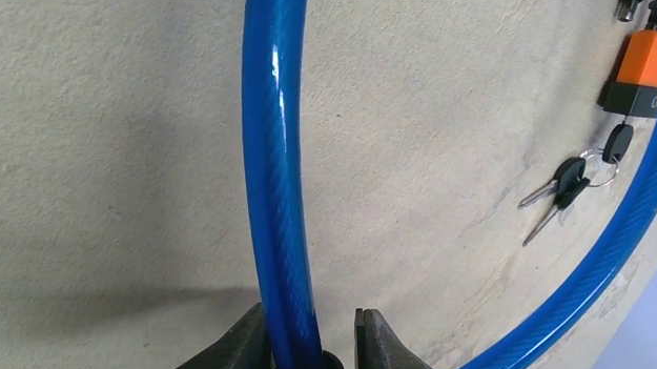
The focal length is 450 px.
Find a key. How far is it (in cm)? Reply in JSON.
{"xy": [565, 198], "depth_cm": 27.3}
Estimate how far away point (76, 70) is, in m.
0.10
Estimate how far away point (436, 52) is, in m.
0.16
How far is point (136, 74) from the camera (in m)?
0.11
